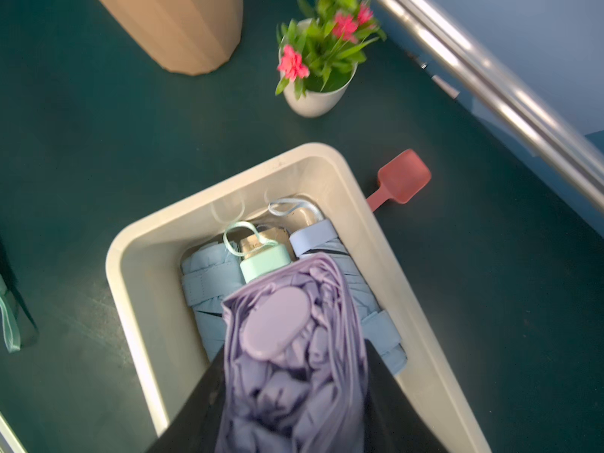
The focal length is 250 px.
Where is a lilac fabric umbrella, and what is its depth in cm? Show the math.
Pixel: (295, 359)
Edges: (224, 353), (365, 353)
Span in the image = 365 - 224 = 141 px
Real span ≈ 4.0 cm
Depth = focal length · real span / span in the image = 250 · 4.0 / 141 = 7.1 cm
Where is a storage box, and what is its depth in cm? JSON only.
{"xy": [310, 170], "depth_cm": 26.2}
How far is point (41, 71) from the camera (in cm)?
38.9
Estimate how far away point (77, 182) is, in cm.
36.1
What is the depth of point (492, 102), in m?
0.34
